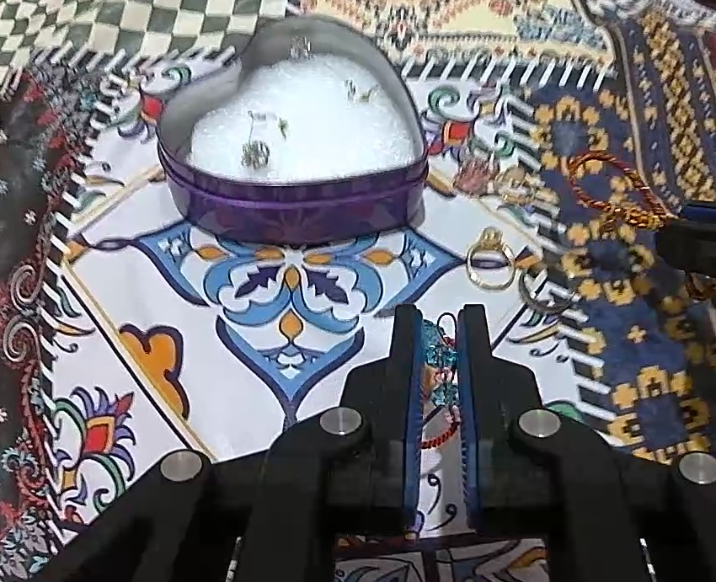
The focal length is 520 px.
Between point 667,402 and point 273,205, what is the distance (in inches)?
6.17

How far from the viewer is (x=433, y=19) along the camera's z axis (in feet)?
0.77

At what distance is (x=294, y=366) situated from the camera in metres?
0.16

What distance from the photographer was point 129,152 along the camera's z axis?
0.20 m

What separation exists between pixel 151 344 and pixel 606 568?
14.9 cm

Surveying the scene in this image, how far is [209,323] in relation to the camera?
16.7 centimetres

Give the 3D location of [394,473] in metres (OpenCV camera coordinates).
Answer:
(0.005, 0.029, 0.079)

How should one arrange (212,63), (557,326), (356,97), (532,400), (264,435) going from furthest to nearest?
1. (212,63)
2. (356,97)
3. (557,326)
4. (264,435)
5. (532,400)

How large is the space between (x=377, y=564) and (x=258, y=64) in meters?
0.19

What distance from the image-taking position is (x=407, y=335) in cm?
11.1

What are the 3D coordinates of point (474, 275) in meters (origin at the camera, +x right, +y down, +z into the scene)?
(0.043, -0.005, 0.190)

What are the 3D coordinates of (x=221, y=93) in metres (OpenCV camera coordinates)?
(-0.058, -0.078, 0.195)

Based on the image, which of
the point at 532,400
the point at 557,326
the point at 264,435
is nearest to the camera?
the point at 532,400

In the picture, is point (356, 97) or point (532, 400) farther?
point (356, 97)

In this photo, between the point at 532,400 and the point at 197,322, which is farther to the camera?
the point at 197,322

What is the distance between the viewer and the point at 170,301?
0.17 m

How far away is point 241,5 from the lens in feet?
0.79

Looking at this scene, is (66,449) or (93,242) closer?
(66,449)

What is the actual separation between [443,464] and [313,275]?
0.08 metres

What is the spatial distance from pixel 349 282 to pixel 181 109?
0.09 metres

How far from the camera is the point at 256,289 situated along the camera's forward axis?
17.8cm

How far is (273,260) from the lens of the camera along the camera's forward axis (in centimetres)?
18.7

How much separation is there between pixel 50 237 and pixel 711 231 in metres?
0.25
